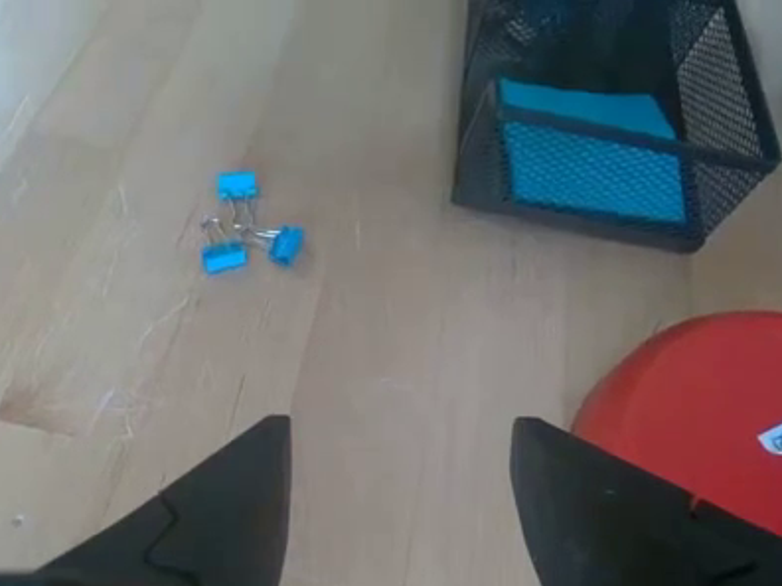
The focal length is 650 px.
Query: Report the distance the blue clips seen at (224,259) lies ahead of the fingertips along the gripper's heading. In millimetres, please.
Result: 147 millimetres
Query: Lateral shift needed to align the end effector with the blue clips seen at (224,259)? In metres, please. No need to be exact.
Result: left 0.05 metres
